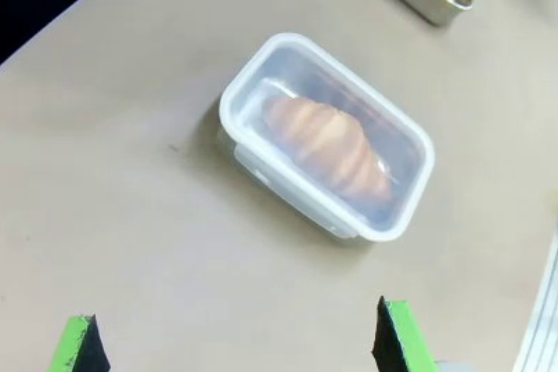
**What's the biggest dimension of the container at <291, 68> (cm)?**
19.1

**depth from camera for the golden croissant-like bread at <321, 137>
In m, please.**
0.438

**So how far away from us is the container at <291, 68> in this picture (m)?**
0.457

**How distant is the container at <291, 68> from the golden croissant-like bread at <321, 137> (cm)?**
7.2

